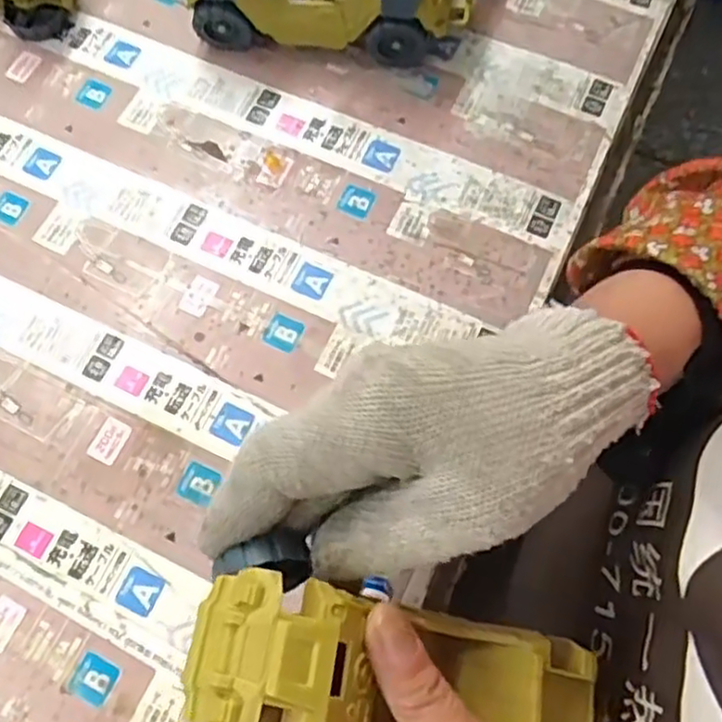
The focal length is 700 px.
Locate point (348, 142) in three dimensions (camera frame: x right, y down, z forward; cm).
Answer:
(-0.9, -13.7, 43.6)

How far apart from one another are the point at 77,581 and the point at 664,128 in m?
1.151

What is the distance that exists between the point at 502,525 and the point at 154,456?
208mm

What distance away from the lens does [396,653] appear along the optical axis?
24.9cm

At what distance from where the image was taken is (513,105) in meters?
0.443

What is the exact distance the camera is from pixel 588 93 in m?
0.446

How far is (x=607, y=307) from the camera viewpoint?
30.5cm

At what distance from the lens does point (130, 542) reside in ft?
1.165

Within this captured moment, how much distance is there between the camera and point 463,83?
0.449 metres

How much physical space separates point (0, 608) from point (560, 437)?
28.6 cm

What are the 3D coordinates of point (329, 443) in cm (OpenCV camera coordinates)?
(-1.1, 2.8, 23.6)

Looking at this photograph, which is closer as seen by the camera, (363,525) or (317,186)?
(363,525)

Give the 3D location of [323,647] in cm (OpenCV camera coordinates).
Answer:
(-1.3, 9.6, 23.4)

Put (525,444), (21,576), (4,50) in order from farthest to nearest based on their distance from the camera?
1. (4,50)
2. (21,576)
3. (525,444)

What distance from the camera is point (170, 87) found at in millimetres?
447

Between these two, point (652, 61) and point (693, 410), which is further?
point (652, 61)

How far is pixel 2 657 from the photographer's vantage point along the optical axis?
0.336 m

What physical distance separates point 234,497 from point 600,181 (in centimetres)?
31.6

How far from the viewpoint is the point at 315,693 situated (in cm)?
22.8

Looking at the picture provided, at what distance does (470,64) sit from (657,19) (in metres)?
0.125

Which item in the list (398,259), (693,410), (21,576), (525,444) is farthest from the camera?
(398,259)

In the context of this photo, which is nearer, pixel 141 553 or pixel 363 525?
pixel 363 525

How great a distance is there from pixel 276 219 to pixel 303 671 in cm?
27.0
